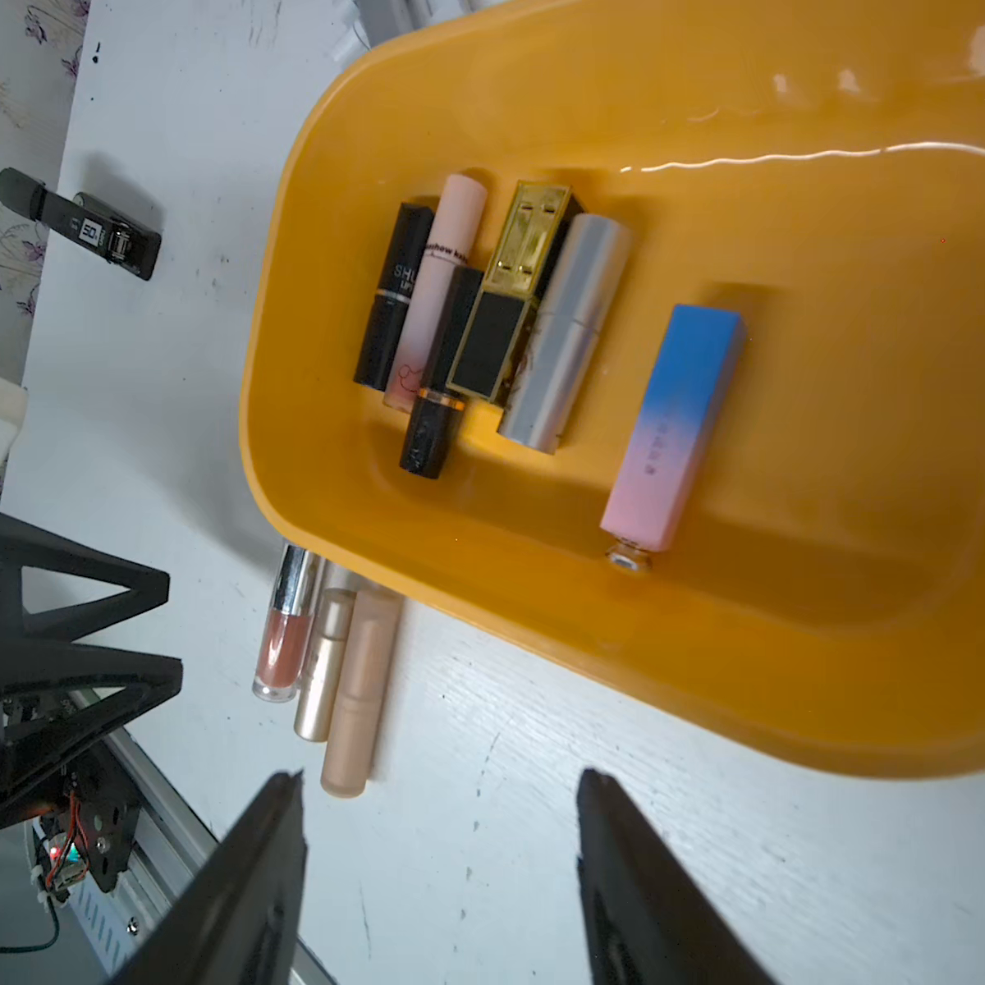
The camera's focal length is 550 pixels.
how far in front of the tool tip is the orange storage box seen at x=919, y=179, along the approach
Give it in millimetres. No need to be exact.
Approx. 111 mm
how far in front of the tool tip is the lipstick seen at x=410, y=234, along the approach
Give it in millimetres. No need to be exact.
Approx. 192 mm
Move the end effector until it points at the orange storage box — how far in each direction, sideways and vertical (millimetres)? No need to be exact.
134 mm right, 91 mm up
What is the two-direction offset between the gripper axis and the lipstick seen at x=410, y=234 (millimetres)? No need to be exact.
10 mm left, 73 mm up
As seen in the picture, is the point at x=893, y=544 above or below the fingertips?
Above
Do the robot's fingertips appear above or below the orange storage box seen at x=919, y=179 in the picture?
Below
